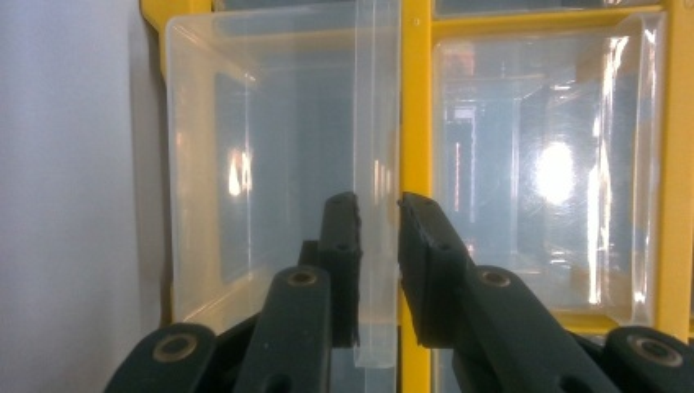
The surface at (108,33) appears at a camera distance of 13.1 cm.
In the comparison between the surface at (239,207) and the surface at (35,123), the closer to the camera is the surface at (35,123).
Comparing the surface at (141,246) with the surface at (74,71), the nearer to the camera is the surface at (74,71).
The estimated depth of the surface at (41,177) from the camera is 10.7 cm.
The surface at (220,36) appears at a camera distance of 12.6 cm.
